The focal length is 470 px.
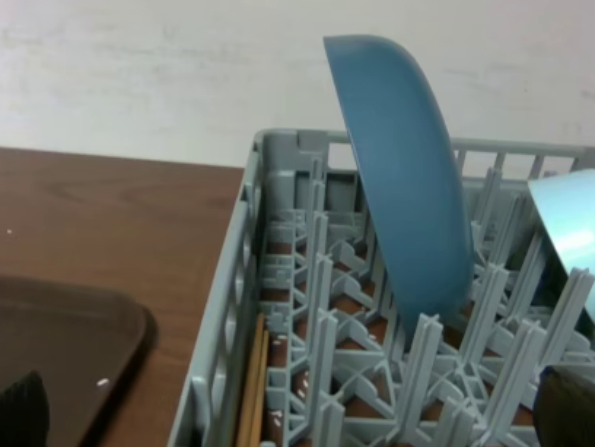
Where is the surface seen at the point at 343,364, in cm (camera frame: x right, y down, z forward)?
(3.1, 9.5, 31.6)

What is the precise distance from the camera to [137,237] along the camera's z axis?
45.5 cm

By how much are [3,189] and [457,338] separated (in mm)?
496

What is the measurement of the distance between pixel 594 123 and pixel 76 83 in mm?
617

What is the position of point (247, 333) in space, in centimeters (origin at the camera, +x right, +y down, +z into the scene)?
(-3.2, 7.1, 30.1)

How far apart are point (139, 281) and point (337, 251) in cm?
17.6

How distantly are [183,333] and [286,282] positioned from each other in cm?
9.1

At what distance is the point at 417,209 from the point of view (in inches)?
9.04

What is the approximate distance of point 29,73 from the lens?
59.3 centimetres

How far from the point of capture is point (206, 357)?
0.194 meters

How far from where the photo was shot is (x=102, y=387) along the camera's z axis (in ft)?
0.964

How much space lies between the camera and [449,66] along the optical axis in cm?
52.7

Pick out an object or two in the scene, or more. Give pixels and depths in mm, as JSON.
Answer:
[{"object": "chopsticks", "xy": [255, 399], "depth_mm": 268}]

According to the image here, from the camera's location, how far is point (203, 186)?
1.843 ft

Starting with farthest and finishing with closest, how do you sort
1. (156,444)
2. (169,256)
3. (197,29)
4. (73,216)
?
1. (197,29)
2. (73,216)
3. (169,256)
4. (156,444)

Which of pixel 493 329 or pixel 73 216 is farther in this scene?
pixel 73 216

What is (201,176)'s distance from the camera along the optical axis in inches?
23.09

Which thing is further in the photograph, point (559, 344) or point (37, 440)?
point (559, 344)
